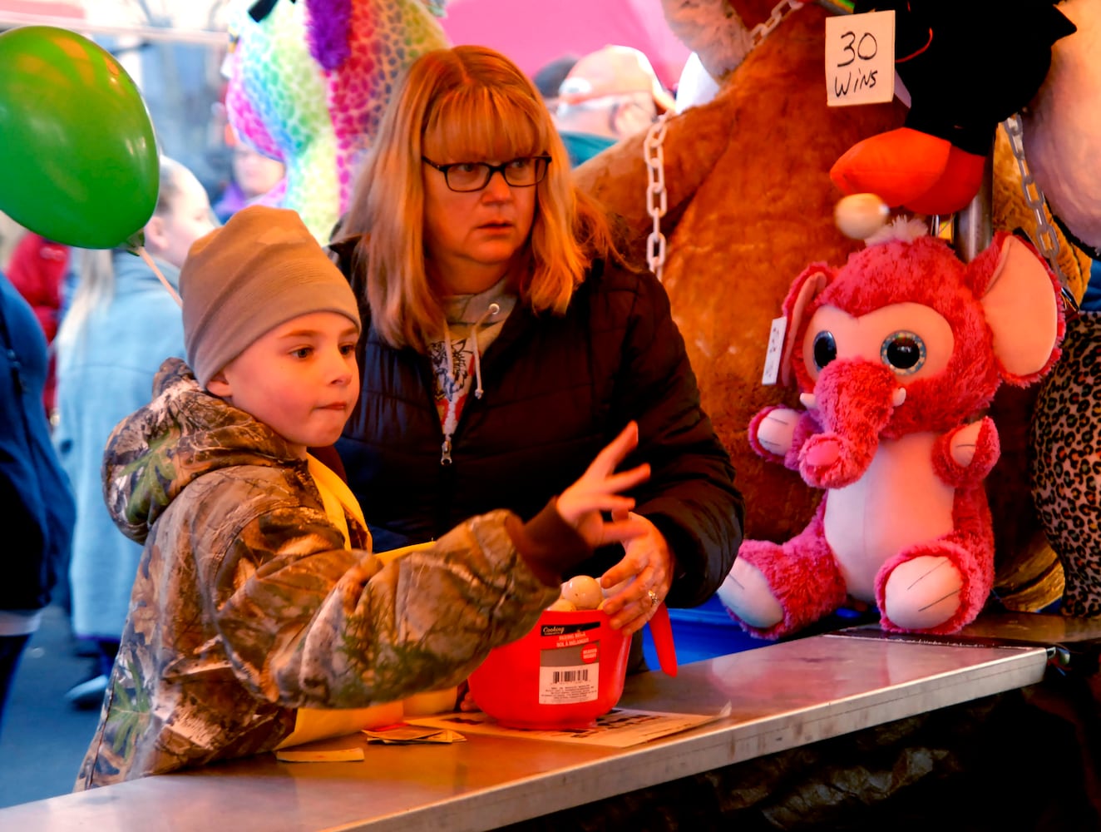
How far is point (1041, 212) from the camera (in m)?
3.341
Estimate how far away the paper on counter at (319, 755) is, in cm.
248.8
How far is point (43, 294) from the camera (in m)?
3.782
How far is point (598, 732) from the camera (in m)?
2.592
